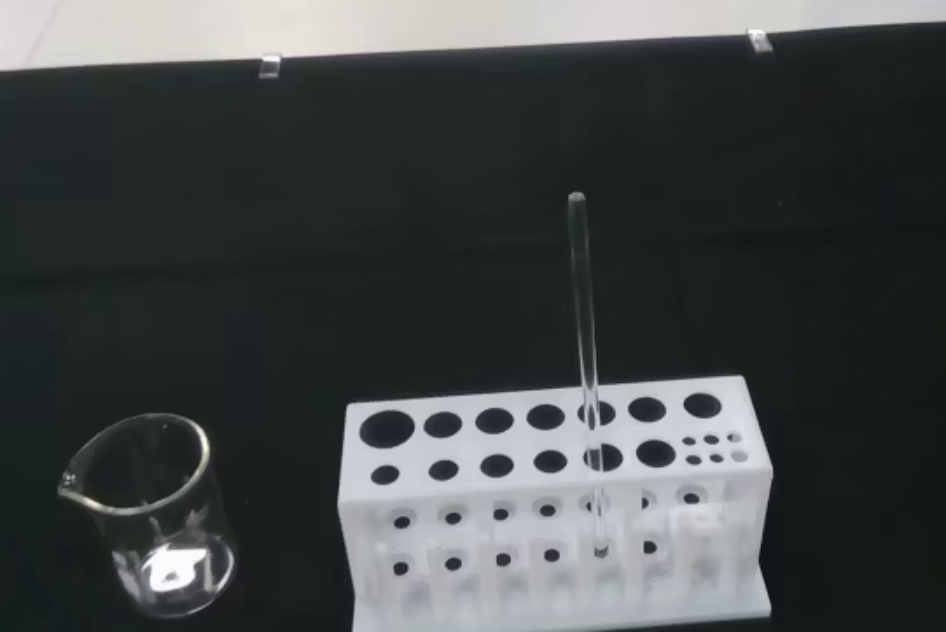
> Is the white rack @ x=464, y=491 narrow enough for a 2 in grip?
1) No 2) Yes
1
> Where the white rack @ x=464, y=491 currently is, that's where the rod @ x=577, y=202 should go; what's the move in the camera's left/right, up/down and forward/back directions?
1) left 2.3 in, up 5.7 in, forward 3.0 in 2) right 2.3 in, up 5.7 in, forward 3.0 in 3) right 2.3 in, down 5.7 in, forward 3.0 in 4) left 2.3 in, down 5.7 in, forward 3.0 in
4
